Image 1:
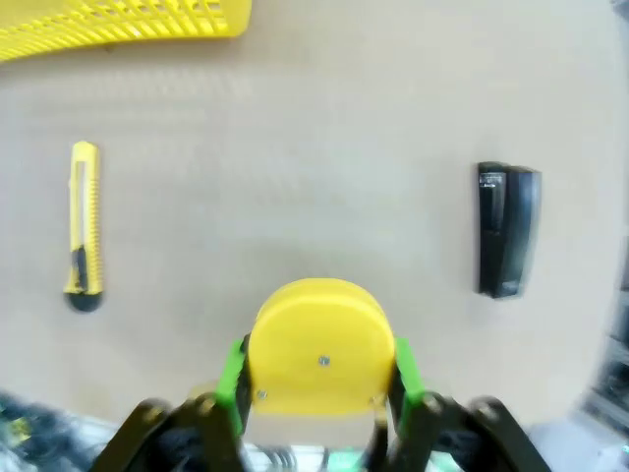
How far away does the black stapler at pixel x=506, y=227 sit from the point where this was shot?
10.3 inches

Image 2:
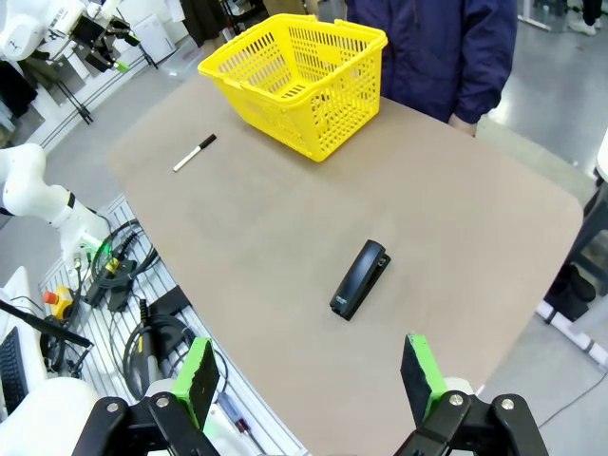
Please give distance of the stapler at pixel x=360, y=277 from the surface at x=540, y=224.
12.6 inches

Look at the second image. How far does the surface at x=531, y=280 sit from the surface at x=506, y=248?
2.6 inches

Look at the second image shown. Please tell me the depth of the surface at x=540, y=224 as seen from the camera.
18.8 inches

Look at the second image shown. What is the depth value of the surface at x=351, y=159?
26.0 inches

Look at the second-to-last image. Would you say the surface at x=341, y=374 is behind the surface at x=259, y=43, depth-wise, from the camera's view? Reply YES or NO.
NO

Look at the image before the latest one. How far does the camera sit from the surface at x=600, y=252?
13.2 inches

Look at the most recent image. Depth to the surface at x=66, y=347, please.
32.1 inches

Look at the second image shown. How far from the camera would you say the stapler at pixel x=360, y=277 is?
18.9 inches

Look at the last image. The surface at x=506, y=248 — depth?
18.9 inches

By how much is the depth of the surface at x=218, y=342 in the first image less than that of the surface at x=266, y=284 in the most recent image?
11.0 inches

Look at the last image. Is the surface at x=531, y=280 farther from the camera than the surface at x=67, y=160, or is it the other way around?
The surface at x=67, y=160

